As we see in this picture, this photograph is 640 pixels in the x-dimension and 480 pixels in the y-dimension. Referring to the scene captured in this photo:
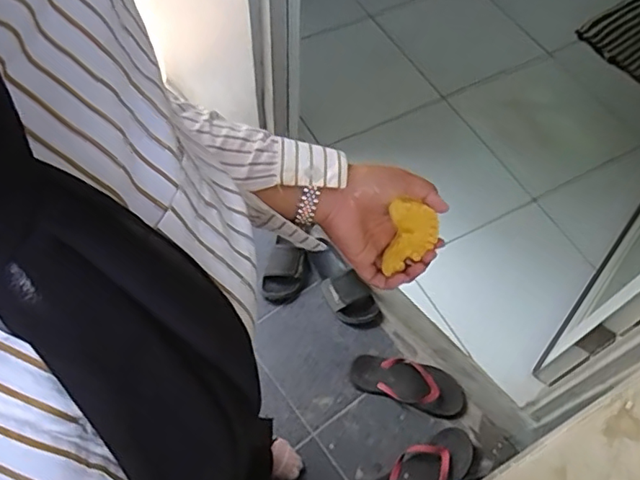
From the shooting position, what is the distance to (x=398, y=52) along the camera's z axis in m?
1.704

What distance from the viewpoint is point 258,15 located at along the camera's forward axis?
3.659ft

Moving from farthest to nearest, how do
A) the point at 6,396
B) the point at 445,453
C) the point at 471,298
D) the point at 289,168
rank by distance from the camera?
the point at 471,298, the point at 445,453, the point at 289,168, the point at 6,396

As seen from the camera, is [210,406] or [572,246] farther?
[572,246]

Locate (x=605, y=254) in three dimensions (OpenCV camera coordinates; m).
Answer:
(0.685, 0.036, 1.351)

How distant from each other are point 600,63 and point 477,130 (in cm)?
45.8

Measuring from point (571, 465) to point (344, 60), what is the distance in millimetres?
1570

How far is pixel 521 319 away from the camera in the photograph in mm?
1468

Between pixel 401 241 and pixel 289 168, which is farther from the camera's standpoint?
pixel 401 241

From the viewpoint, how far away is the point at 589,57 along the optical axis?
5.472 feet

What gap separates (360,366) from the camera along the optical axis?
1.307 metres

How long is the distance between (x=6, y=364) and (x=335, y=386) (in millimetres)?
1158

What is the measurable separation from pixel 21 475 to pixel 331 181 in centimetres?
31.0

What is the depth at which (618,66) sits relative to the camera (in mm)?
1640

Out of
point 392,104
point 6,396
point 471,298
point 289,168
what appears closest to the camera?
point 6,396

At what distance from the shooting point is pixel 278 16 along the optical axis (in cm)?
112.5

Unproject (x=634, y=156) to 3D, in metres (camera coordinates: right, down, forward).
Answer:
(0.802, -0.212, 1.434)

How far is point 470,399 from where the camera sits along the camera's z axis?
4.129 feet

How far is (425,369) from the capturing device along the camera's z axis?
128.0 cm

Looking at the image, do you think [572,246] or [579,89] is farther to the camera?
[579,89]

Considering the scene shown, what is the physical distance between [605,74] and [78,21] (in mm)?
1757

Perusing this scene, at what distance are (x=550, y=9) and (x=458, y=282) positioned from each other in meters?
0.920

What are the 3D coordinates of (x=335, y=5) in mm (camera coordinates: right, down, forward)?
(51, -766, 1833)
